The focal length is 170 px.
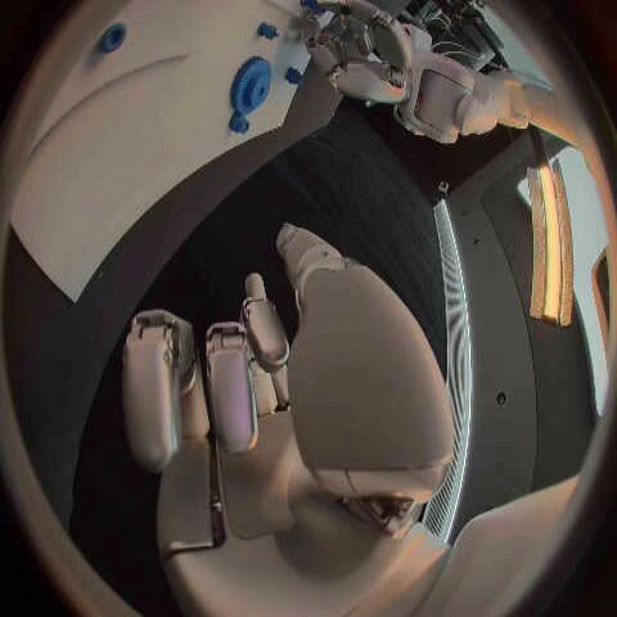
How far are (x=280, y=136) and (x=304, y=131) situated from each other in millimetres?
162

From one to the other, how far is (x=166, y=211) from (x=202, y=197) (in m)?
0.073

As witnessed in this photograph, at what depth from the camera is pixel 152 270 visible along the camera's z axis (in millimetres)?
195

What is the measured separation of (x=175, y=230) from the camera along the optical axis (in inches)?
8.13

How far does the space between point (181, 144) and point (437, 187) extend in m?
2.968

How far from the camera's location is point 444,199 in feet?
6.042

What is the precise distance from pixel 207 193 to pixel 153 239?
0.354 ft

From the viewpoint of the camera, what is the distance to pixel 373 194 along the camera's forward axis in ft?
4.040

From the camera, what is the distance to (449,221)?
5.462 ft

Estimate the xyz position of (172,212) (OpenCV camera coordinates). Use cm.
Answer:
(-17.2, -10.1, 18.0)

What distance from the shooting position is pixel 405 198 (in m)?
1.538

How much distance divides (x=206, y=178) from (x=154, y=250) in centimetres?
11.0

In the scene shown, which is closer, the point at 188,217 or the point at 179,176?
the point at 179,176

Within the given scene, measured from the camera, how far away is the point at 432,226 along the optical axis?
1.710 meters

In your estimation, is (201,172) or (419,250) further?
(419,250)

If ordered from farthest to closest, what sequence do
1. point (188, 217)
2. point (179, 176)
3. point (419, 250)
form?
point (419, 250)
point (188, 217)
point (179, 176)

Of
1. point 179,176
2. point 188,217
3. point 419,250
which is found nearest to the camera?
point 179,176

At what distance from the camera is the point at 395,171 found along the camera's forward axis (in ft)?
5.425

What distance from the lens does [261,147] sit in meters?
0.292

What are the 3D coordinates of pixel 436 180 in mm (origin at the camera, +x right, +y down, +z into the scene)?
(1912, -1457, 1800)

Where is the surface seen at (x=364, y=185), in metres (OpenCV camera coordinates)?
(0.493, -0.782, 1.216)

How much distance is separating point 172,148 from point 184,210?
0.100 metres

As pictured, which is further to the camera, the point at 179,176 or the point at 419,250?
the point at 419,250
